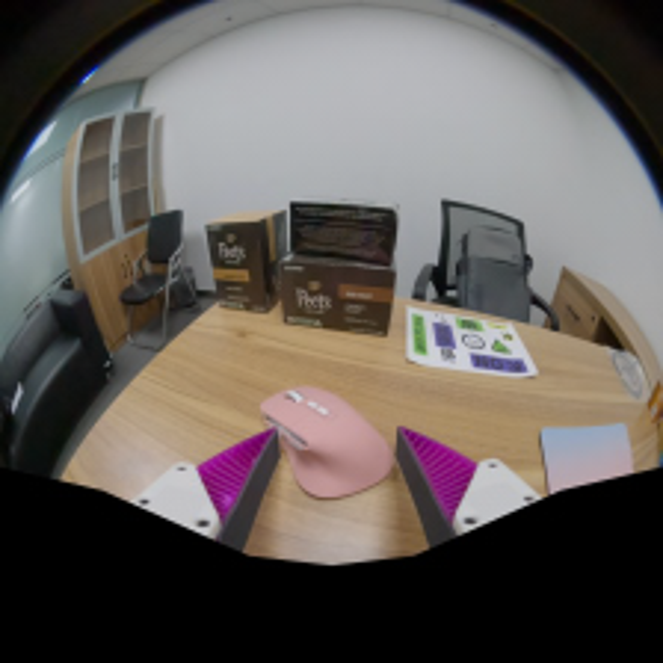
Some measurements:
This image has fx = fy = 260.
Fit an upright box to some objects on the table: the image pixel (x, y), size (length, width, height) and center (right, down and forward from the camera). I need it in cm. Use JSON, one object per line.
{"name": "pink computer mouse", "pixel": [332, 451], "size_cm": [10.9, 6.8, 4.5], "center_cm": [-0.8, 8.8, 19.7]}

